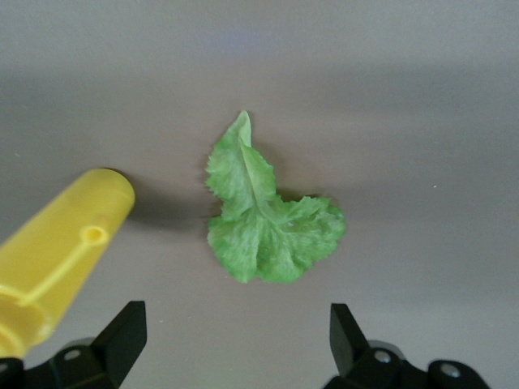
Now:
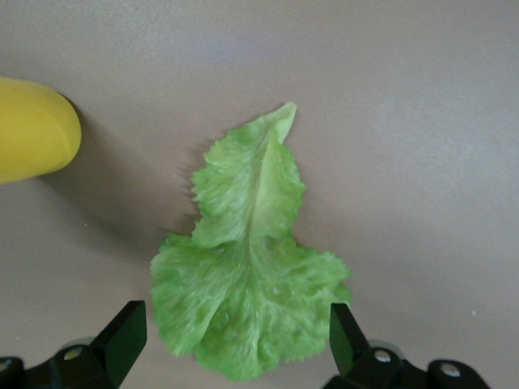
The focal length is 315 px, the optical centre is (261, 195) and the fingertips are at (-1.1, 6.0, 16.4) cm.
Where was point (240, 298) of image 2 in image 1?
[269, 238]
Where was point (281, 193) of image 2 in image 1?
[262, 173]
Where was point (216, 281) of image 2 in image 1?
[249, 235]
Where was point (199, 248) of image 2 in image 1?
[230, 221]
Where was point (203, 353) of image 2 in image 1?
[263, 274]
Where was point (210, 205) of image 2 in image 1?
[224, 194]
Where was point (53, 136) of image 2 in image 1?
[120, 199]
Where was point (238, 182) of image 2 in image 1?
[235, 173]
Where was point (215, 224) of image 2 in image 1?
[233, 204]
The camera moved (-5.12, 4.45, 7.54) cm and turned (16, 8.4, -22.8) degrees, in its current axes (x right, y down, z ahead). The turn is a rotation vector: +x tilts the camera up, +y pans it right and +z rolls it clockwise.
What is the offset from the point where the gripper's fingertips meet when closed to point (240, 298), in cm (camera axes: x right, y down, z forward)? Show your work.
Same point in image 1: (269, 238)
Lens distortion: small
Without the rotation = (269, 238) rotated by (-16, -8.4, 22.8) degrees = (185, 323)
Parallax in x = 185 - 240 = -55 px
Pixels from centre = 185 - 261 = -76 px
Depth = (focal length · move right - pixels from centre · move ahead) / parallax = (315 · (-5.12) - (-76) · 7.54) / (-55) = (-1612.8 - (-573.04)) / (-55) = -1039.76 / (-55) = 18.9 cm
Right of the camera = (x - centre x) · depth / focal length = (240 - 261) · 18.9 / 315 = -1.3 cm
Down from the camera = (y - centre y) · depth / focal length = (298 - 195) · 18.9 / 315 = 6.2 cm
Offset = (right, down, depth) - fingertips = (-1.3, 6.2, 18.9) - (-1.1, 6.0, 16.4) = (-0.2, 0.2, 2.5) cm
Would closing now pinch that exact spot? no
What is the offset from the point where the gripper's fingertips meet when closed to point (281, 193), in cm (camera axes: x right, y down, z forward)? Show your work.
Same point in image 1: (262, 173)
Lens distortion: small
Without the rotation = (262, 173) rotated by (-16, -8.4, 22.8) degrees = (207, 253)
Parallax in x = 207 - 281 = -74 px
Pixels from centre = 207 - 261 = -54 px
Depth = (focal length · move right - pixels from centre · move ahead) / parallax = (315 · (-5.12) - (-54) · 7.54) / (-74) = (-1612.8 - (-407.16)) / (-74) = -1205.64 / (-74) = 16.3 cm
Right of the camera = (x - centre x) · depth / focal length = (281 - 261) · 16.3 / 315 = 1.0 cm
Down from the camera = (y - centre y) · depth / focal length = (193 - 195) · 16.3 / 315 = -0.1 cm
Offset = (right, down, depth) - fingertips = (1.0, -0.1, 16.3) - (-1.1, 6.0, 16.4) = (2.1, -6.1, -0.1) cm
Would closing now pinch that exact spot? no
